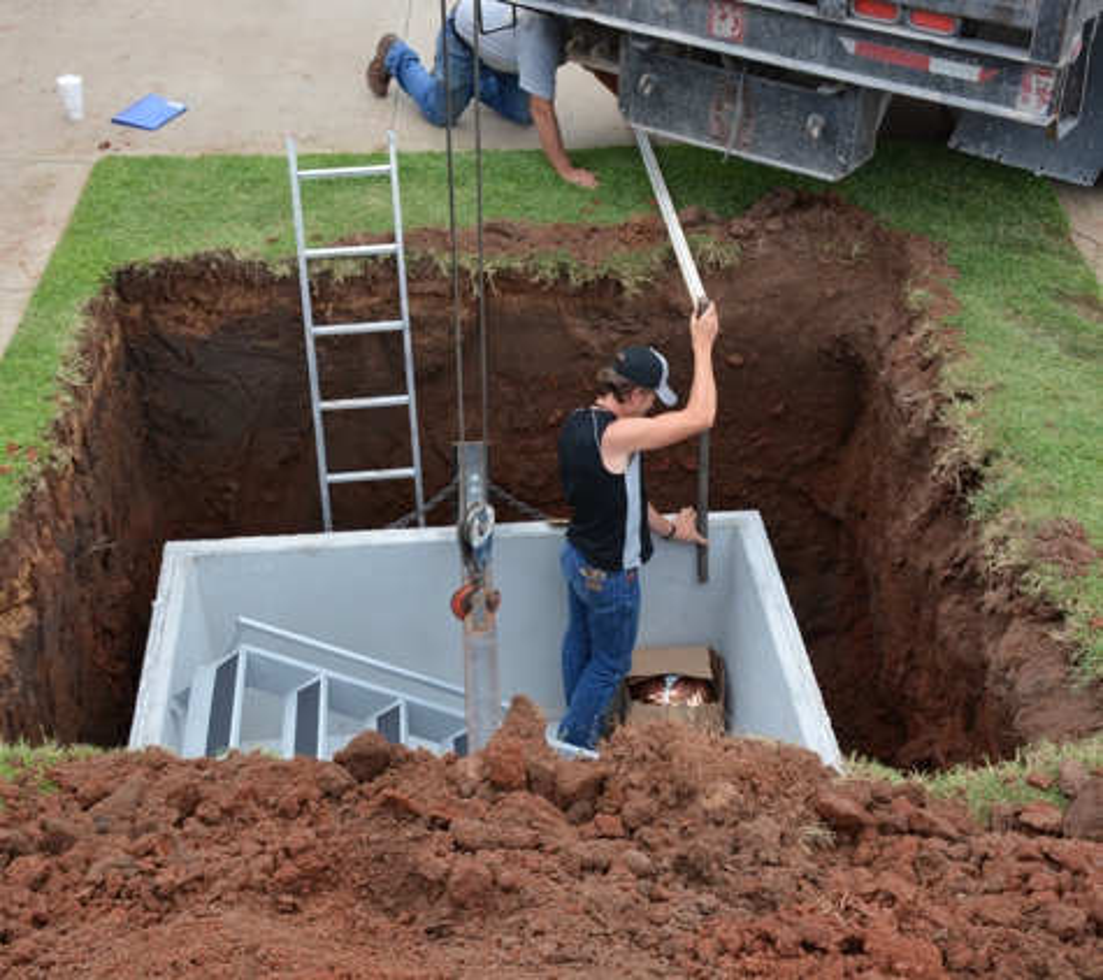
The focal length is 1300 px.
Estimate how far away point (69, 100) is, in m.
8.523
